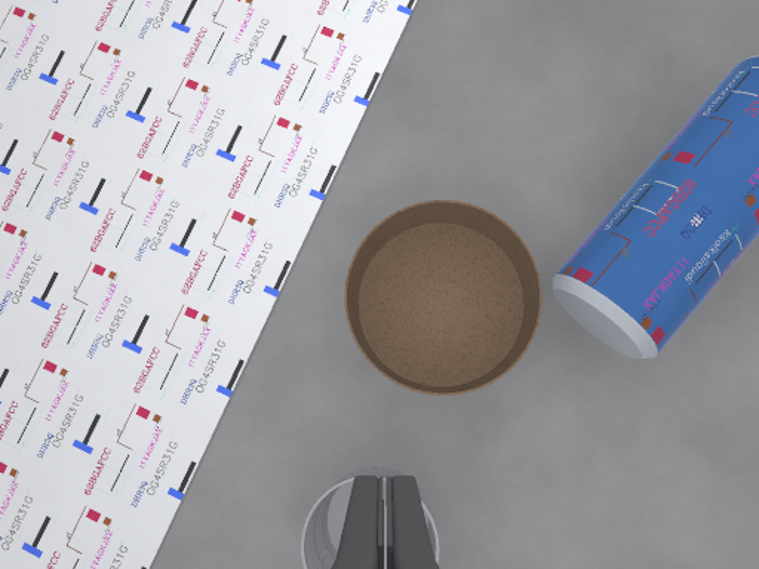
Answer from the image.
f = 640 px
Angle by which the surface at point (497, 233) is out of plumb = 4°
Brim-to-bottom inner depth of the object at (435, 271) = 32 mm
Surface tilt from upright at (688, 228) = 88°
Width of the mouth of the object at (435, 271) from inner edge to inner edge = 81 mm
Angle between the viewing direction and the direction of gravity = 9°
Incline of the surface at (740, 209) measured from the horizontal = 22°
